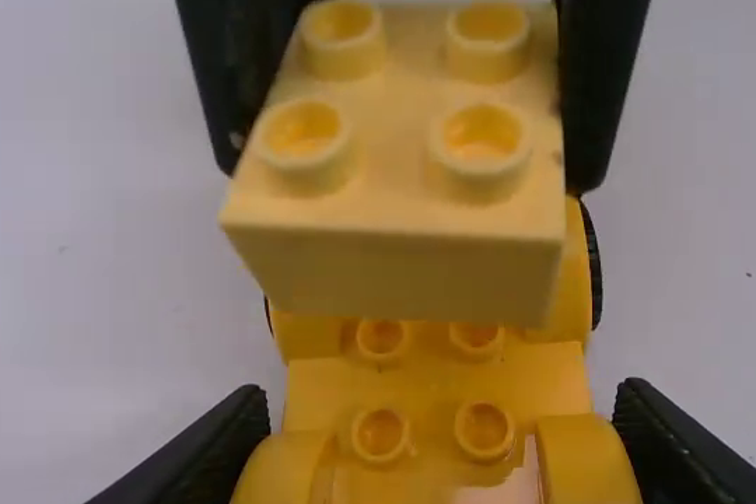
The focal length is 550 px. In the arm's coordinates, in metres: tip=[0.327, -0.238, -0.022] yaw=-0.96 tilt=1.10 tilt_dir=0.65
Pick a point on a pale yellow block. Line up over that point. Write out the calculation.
Pale yellow block: at (385, 238)
Going straight down, the gripper lands at: (441, 413)
Error right in the picture ≈ -0.001 m
Error up in the picture ≈ -0.003 m
Picture right, in the arm's axes = (cos(yaw), sin(yaw)) = (cos(-0.96), sin(-0.96)) = (0.574, -0.819)
Picture up, in the arm's axes = (-sin(yaw), cos(yaw)) = (0.819, 0.574)
Move = error right · picture right + error up · picture up = -0.001 · (0.574, -0.819) + (-0.003) · (0.819, 0.574) = (-0.003, -0.001) m
New position = tip + move = (0.327, -0.238) + (-0.003, -0.001) = (0.324, -0.239) m
Distance to move = √((-0.003)² + (-0.001)²) = 0.003 m
Already lined up (within 0.02 m)? 0.003 < 0.02, so yes
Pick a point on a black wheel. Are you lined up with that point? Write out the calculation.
Black wheel: at (599, 300)
Going straight down, the gripper lands at: (441, 413)
Error right in the picture ≈ 0.029 m
Error up in the picture ≈ 0.017 m
Picture right, in the arm's axes = (cos(yaw), sin(yaw)) = (cos(-0.96), sin(-0.96)) = (0.574, -0.819)
Picture up, in the arm's axes = (-sin(yaw), cos(yaw)) = (0.819, 0.574)
Move = error right · picture right + error up · picture up = 0.029 · (0.574, -0.819) + 0.017 · (0.819, 0.574) = (0.031, -0.014) m
New position = tip + move = (0.327, -0.238) + (0.031, -0.014) = (0.358, -0.252) m
Distance to move = √(0.031² + (-0.014)²) = 0.034 m
Lined up (within 0.02 m)? 0.034 ≥ 0.02, so no
